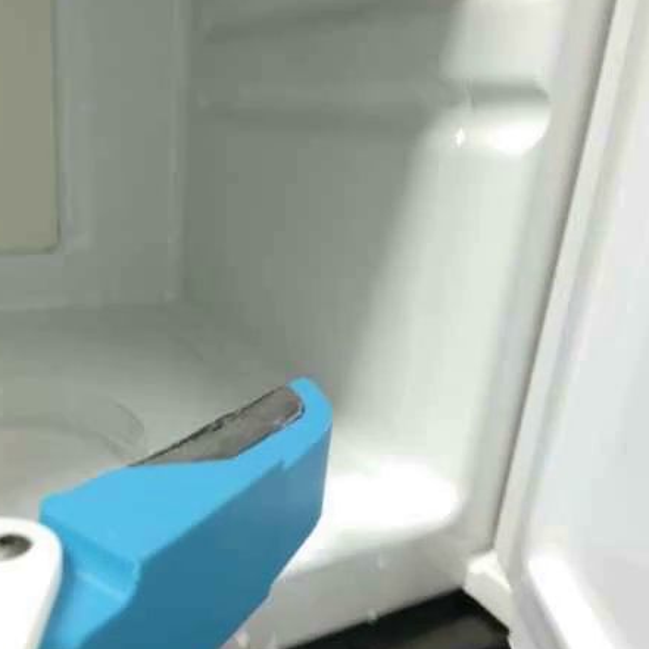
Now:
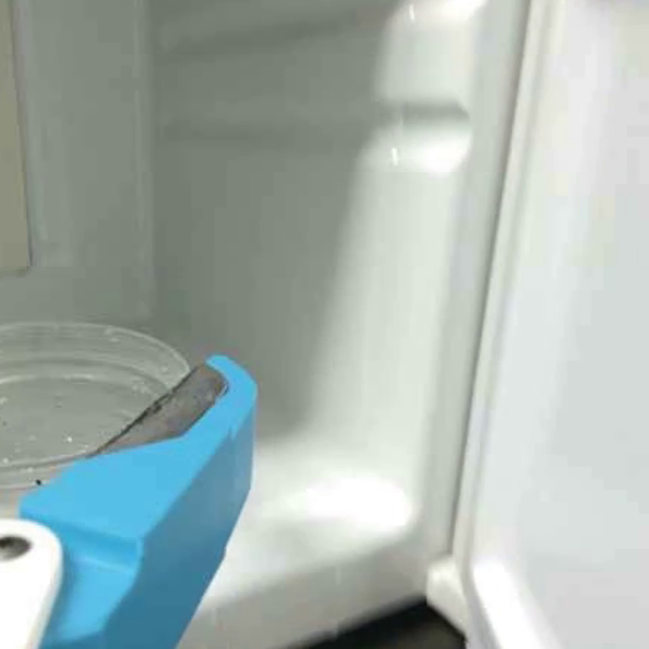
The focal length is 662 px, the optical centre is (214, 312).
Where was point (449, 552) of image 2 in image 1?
[491, 546]
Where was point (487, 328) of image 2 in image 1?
[548, 318]
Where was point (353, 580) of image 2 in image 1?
[395, 570]
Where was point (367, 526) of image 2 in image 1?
[410, 515]
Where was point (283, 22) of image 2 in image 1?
[340, 1]
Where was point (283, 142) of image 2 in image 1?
[333, 123]
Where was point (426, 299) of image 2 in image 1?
[486, 285]
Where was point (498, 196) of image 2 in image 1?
[569, 181]
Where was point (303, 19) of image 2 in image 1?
out of view
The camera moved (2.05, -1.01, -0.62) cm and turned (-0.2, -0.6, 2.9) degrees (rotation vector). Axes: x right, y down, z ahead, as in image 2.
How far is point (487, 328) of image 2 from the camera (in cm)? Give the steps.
Match in image 1: (548, 318)
Lens distortion: small
Without the rotation = (548, 318) rotated by (0.2, 0.6, -2.9) degrees = (557, 299)
Shift in x = 557 − 487 = 70 px
Pixels from centre = 557 − 214 = 343 px
Depth = (focal length × move right − pixels from centre × move ahead) / shift = (662 × 2.05 − 343 × (-0.62)) / 70 = (1357.1 − (-212.66)) / 70 = 1569.76 / 70 = 22.4 cm
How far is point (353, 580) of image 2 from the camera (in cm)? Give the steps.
Match in image 1: (395, 570)
Lens distortion: small
Without the rotation = (395, 570) rotated by (0.2, 0.6, -2.9) degrees = (415, 558)
Shift in x = 415 − 353 = 62 px
Pixels from centre = 415 − 214 = 201 px
Depth = (focal length × move right − pixels from centre × move ahead) / shift = (662 × 2.05 − 201 × (-0.62)) / 62 = (1357.1 − (-124.62)) / 62 = 1481.72 / 62 = 23.9 cm
